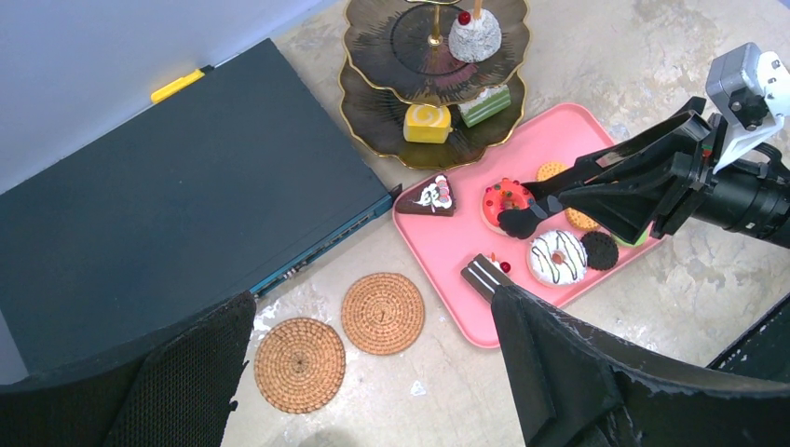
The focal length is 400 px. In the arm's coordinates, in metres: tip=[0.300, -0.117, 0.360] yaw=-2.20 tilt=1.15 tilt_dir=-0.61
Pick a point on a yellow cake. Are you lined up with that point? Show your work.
Yellow cake: at (426, 123)
Going straight down, the gripper lands at: (403, 338)
Offset right in the image ≈ 0.028 m
Offset up in the image ≈ 0.257 m
Image right, in the arm's axes = (cos(yaw), sin(yaw)) = (cos(-2.20), sin(-2.20)) = (-0.589, -0.808)
Image up, in the arm's axes = (-sin(yaw), cos(yaw)) = (0.808, -0.589)
Move = offset right × image right + offset up × image up = 0.028 × (-0.589, -0.808) + 0.257 × (0.808, -0.589) = (0.191, -0.174) m
New position = tip + move = (0.300, -0.117) + (0.191, -0.174) = (0.491, -0.291) m
Distance to move = √(0.191² + (-0.174)²) = 0.258 m
Lined up (within 0.02 m)? 0.258 ≥ 0.02, so no
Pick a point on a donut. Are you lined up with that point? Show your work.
Donut: at (558, 253)
Going straight down, the gripper lands at: (403, 338)
Offset right in the image ≈ 0.183 m
Offset up in the image ≈ 0.096 m
Image right, in the arm's axes = (cos(yaw), sin(yaw)) = (cos(-2.20), sin(-2.20)) = (-0.589, -0.808)
Image up, in the arm's axes = (-sin(yaw), cos(yaw)) = (0.808, -0.589)
Move = offset right × image right + offset up × image up = 0.183 × (-0.589, -0.808) + 0.096 × (0.808, -0.589) = (-0.030, -0.204) m
New position = tip + move = (0.300, -0.117) + (-0.030, -0.204) = (0.270, -0.321) m
Distance to move = √((-0.030)² + (-0.204)²) = 0.206 m
Lined up (within 0.02 m)? 0.206 ≥ 0.02, so no
